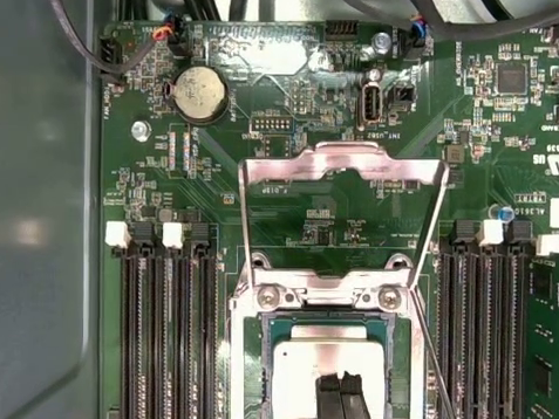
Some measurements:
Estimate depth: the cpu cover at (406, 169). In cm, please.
13.5cm
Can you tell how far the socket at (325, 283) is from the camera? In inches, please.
6.7in
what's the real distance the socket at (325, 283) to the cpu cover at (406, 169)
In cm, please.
5.6cm
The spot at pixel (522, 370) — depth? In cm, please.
17.4cm
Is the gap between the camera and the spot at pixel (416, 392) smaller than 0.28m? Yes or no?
yes
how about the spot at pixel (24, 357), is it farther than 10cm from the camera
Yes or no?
yes
